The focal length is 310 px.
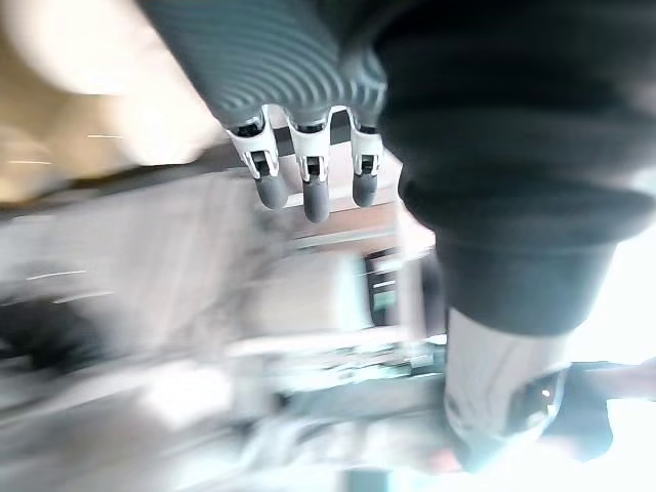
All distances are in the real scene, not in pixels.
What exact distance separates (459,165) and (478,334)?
0.04 meters

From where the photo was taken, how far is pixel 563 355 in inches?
2.52

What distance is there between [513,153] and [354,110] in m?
0.03

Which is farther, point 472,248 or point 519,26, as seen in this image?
point 472,248

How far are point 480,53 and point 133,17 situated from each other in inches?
14.10

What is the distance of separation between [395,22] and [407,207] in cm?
3.1

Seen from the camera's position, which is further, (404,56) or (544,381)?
(544,381)

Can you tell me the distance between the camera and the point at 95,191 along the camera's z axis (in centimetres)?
39.4

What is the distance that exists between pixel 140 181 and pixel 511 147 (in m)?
0.43

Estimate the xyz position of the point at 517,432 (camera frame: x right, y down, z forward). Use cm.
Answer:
(4.9, 4.8, 8.3)

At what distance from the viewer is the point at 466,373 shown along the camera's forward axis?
80 millimetres

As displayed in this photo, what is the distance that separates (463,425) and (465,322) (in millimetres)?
59

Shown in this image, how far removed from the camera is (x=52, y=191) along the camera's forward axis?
16.30 inches

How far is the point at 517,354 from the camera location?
0.218 feet

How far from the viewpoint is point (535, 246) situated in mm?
50

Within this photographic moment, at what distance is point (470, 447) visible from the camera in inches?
5.34

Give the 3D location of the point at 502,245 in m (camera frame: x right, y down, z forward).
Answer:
(0.028, -0.002, 0.053)

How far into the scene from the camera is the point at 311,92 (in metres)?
0.06

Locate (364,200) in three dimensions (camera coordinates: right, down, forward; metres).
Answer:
(0.015, -0.031, 0.171)

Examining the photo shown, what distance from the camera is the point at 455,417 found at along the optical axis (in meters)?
0.10
